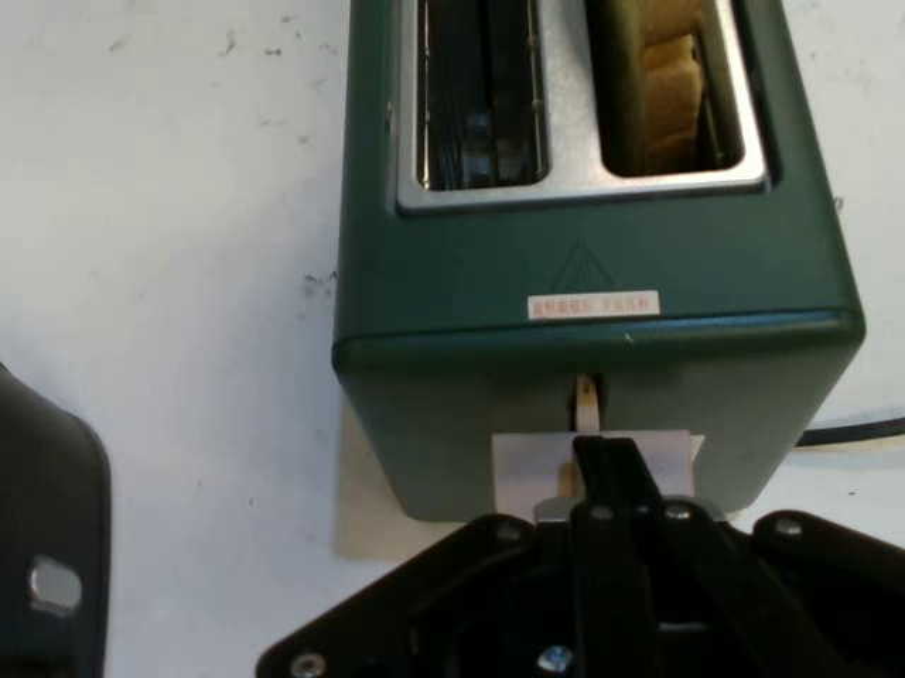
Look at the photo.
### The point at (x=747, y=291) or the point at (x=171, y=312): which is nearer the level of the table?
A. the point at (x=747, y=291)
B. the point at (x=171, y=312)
B.

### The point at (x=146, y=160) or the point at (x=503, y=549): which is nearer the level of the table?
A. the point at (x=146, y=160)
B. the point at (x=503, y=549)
A.

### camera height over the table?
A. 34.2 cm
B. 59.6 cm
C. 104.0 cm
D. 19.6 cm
A.

